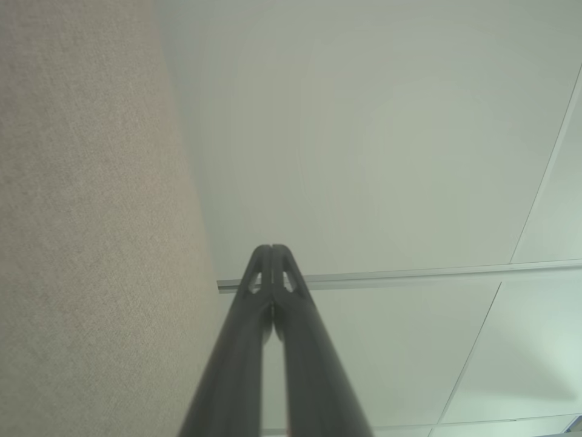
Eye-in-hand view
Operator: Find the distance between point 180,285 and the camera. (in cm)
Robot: 35.2 centimetres
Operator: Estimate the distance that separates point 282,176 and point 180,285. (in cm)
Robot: 38.8 centimetres
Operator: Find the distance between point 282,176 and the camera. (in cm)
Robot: 68.1 centimetres
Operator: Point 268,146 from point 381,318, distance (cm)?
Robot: 60.1 centimetres
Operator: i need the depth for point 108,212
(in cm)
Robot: 21.8 centimetres
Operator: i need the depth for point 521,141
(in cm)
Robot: 64.6 centimetres
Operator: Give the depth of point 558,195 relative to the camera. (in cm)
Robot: 70.7 centimetres
